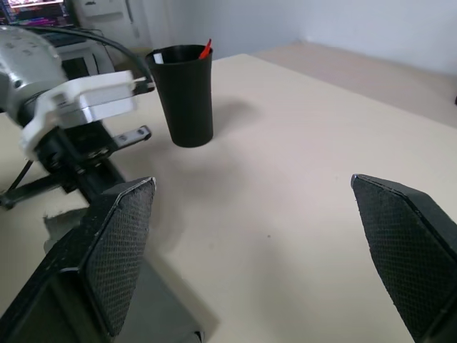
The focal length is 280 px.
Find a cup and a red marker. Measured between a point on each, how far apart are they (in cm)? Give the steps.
Cup: pixel (185, 93), depth ≈ 32.3 cm
Red marker: pixel (206, 48), depth ≈ 32.8 cm
Gap across the image ≈ 5.8 cm
Depth gap = 32.8 - 32.3 = 0.5 cm
Total distance = sqrt(gap across the image^2 + depth gap^2) = sqrt(5.8^2 + 0.5^2) = 5.8 cm
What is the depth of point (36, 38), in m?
0.244
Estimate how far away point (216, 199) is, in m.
0.283
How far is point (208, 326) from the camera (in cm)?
18.6
